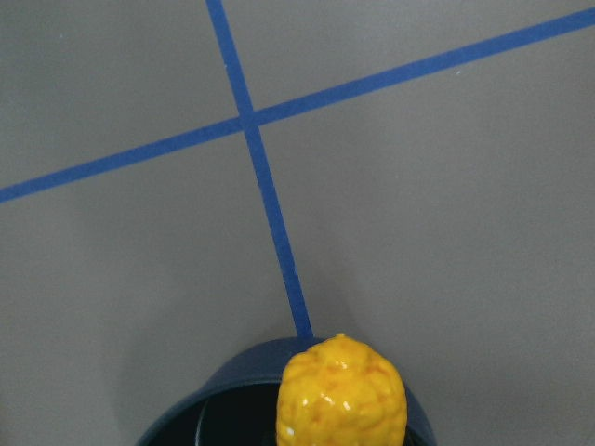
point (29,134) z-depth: 11.5 in
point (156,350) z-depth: 11.3 in
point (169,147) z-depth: 11.1 in
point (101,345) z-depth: 11.5 in
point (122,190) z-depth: 11.3 in
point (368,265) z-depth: 10.5 in
